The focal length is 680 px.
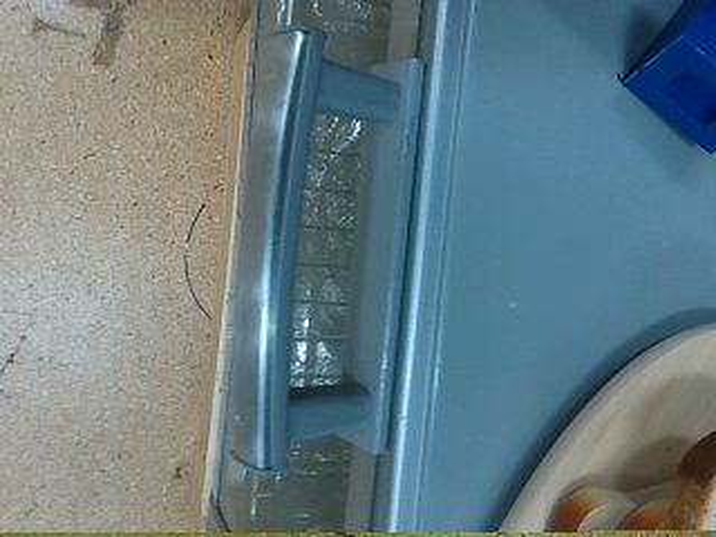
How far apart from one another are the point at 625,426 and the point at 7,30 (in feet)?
1.266

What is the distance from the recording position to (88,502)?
436mm

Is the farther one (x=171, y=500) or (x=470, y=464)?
(x=171, y=500)

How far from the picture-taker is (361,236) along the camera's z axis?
0.777ft

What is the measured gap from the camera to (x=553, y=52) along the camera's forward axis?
229 millimetres

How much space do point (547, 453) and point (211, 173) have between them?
0.286 meters

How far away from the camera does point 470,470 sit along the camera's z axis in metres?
0.232

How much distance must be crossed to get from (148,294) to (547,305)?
28.1 cm

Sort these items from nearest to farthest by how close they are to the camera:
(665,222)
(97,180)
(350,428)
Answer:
(350,428), (665,222), (97,180)

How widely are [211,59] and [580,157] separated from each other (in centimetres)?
27.6

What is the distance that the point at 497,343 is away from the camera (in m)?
0.231

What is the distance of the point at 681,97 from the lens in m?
0.223

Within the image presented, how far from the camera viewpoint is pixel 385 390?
22.7 cm

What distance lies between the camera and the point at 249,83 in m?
0.367

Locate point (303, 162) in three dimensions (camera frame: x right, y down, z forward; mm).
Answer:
(-19, -30, 195)

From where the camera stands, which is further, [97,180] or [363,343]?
[97,180]

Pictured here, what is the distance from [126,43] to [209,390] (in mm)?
222

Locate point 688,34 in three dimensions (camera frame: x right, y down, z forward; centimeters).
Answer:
(9.3, -6.8, 20.2)

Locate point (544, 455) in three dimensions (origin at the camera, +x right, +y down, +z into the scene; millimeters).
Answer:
(61, 66, 239)

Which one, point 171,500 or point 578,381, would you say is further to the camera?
point 171,500

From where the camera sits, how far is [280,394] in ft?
0.656

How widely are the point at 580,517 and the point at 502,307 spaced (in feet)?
0.228

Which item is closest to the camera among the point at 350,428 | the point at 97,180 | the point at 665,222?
the point at 350,428
